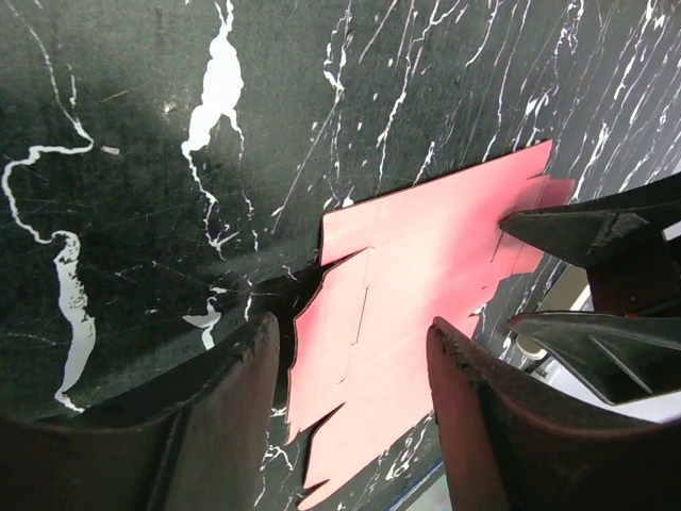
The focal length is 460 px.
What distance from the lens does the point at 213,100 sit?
112 millimetres

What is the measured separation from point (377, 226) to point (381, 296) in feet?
0.143

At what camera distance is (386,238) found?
197mm

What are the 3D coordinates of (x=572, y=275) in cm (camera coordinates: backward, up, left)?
(-45.7, -2.0, -23.6)

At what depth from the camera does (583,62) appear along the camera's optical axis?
24.3 centimetres

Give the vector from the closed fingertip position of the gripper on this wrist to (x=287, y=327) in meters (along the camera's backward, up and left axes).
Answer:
(-0.031, -0.009, 0.023)

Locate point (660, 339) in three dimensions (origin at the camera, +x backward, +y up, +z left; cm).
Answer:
(-20.0, -3.8, -14.4)

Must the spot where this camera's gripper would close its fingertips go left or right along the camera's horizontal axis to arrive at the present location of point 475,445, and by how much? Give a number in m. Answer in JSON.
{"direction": "right", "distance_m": 0.021}

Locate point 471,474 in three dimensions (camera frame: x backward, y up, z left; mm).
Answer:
(-83, -40, -24)

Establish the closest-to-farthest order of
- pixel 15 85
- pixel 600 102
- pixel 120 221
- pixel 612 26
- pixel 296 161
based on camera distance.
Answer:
1. pixel 15 85
2. pixel 120 221
3. pixel 296 161
4. pixel 612 26
5. pixel 600 102

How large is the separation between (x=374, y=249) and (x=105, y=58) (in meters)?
0.123

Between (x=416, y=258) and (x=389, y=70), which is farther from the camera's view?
(x=416, y=258)

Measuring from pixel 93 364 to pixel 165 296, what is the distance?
0.085 ft

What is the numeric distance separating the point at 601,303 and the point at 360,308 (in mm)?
161

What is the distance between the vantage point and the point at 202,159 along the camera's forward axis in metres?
0.118

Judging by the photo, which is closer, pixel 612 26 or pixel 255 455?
pixel 255 455

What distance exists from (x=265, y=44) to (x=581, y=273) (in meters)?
0.435

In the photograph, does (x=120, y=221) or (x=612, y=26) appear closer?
(x=120, y=221)

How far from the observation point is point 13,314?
105mm

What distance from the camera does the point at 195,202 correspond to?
123 millimetres

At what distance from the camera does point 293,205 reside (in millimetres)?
148

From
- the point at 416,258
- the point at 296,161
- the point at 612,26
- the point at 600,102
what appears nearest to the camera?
the point at 296,161

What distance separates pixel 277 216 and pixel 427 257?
0.348ft

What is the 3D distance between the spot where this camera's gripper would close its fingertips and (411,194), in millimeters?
66

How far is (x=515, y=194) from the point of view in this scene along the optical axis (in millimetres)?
266

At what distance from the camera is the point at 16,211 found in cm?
9.5

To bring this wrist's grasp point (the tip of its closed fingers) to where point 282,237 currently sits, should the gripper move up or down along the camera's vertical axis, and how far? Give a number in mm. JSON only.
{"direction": "up", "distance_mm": 25}
